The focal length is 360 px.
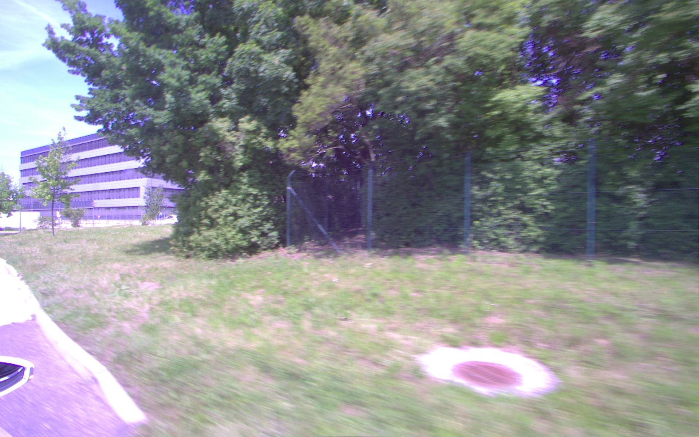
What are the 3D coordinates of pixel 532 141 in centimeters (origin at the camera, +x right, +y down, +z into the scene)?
(472, -208, 926)

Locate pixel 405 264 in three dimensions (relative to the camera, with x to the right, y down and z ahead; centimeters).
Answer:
(132, 90, 855)

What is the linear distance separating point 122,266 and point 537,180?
36.6 feet

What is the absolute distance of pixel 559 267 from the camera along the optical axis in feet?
22.8

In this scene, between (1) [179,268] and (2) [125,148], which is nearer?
(1) [179,268]

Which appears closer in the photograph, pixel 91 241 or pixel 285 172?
pixel 285 172

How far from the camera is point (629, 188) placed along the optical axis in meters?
8.08

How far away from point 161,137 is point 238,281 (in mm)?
5602

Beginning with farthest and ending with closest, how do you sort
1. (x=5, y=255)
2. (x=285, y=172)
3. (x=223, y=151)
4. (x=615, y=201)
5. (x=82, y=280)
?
(x=5, y=255)
(x=285, y=172)
(x=223, y=151)
(x=615, y=201)
(x=82, y=280)

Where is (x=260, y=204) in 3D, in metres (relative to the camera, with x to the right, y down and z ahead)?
(-2.87, -0.65, 11.40)

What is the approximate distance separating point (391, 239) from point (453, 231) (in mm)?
1922

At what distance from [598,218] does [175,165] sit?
1219 centimetres

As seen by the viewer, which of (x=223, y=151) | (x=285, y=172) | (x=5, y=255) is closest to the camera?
(x=223, y=151)

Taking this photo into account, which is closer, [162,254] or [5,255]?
[162,254]

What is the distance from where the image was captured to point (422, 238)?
35.2ft

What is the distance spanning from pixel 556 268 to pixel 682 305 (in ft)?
7.40

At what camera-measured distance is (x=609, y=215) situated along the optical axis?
8.56 meters

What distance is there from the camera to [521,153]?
29.7ft

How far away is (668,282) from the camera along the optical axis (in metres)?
5.90

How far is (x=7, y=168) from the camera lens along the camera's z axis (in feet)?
88.6

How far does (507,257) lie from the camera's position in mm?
8734

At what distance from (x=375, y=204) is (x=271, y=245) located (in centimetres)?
370

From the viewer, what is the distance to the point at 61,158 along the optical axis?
22.1 meters
